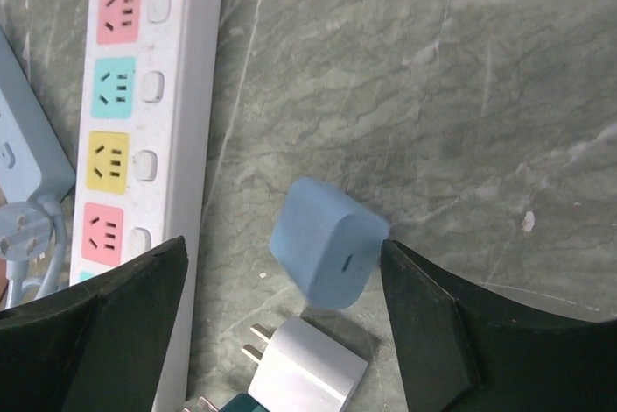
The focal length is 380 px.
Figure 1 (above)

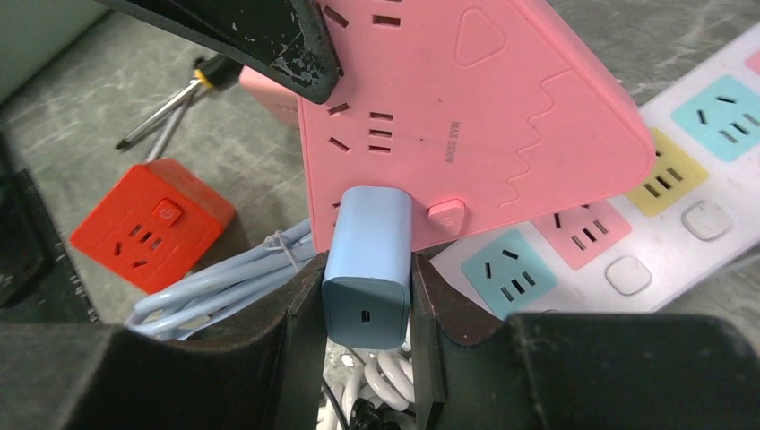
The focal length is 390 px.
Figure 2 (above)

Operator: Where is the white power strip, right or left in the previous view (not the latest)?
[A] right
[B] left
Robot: B
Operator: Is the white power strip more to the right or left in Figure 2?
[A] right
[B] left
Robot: A
